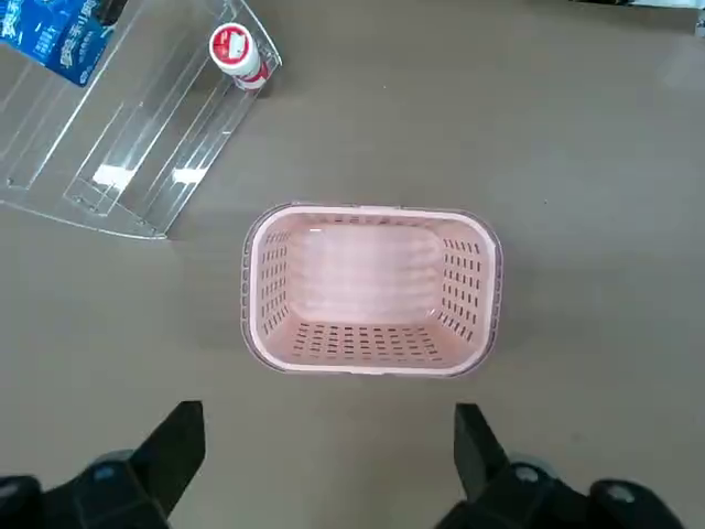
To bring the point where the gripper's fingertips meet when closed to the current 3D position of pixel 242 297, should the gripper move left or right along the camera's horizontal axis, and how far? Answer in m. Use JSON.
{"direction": "left", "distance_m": 0.120}

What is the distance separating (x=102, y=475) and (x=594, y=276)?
733 millimetres

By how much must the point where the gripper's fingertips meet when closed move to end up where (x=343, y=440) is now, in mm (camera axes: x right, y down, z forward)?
(-10, 227, 543)

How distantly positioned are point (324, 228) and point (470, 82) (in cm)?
31.2

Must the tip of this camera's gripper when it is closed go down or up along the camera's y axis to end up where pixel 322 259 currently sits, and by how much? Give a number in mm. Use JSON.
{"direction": "up", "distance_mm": 68}

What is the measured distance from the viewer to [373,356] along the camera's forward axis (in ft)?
1.799

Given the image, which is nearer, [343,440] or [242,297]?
[242,297]

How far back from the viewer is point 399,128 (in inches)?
25.37

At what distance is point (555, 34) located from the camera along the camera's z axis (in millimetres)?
634

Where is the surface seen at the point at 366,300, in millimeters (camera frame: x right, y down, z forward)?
(19, 46, 669)

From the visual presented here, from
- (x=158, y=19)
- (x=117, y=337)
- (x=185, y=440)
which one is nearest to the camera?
(x=185, y=440)

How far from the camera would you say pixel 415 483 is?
0.711m

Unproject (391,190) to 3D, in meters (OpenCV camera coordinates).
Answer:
(0.057, -0.123, 0.655)

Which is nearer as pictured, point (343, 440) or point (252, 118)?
point (252, 118)

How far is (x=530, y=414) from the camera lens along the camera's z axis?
0.704 metres

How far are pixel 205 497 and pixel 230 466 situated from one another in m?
0.070

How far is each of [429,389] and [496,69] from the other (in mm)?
506

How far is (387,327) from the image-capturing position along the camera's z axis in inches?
25.95

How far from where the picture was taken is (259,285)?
0.504 metres

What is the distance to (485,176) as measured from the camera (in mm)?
657

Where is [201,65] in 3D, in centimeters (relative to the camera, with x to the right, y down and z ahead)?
(-22.2, -29.8, 61.5)

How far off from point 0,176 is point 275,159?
38.0 centimetres

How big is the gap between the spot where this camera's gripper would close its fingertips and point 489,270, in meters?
0.383

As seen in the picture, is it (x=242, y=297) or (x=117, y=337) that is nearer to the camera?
(x=242, y=297)

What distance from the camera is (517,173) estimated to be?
2.157ft

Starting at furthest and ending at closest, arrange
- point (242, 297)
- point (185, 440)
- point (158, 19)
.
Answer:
point (158, 19) → point (242, 297) → point (185, 440)

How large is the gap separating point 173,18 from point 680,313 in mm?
905
